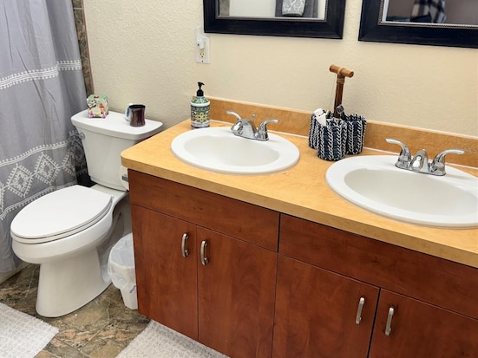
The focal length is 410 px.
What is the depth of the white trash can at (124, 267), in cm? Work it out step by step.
Endpoints: (126, 234), (132, 310)
True size ≈ 33.9 cm
Size in pixels = √((132 - 126)² + (310 - 234)²) = 76 px
Distance = focal length · true size / size in pixels = 410 · 33.9 / 76 = 182.9 cm
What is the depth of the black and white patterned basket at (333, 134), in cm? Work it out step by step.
Endpoints: (308, 137), (364, 137)
True size ≈ 18.8 cm
Size in pixels = 364 - 308 = 56 px
Distance = focal length · true size / size in pixels = 410 · 18.8 / 56 = 137.6 cm
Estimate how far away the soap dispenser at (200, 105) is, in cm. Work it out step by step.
Endpoints: (200, 81), (200, 128)
True size ≈ 18.8 cm
Size in pixels = 128 - 81 = 47 px
Distance = focal length · true size / size in pixels = 410 · 18.8 / 47 = 164.0 cm
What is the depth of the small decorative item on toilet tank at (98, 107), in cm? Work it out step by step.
Endpoints: (95, 94), (95, 118)
True size ≈ 11.5 cm
Size in pixels = 118 - 94 = 24 px
Distance = focal length · true size / size in pixels = 410 · 11.5 / 24 = 196.5 cm
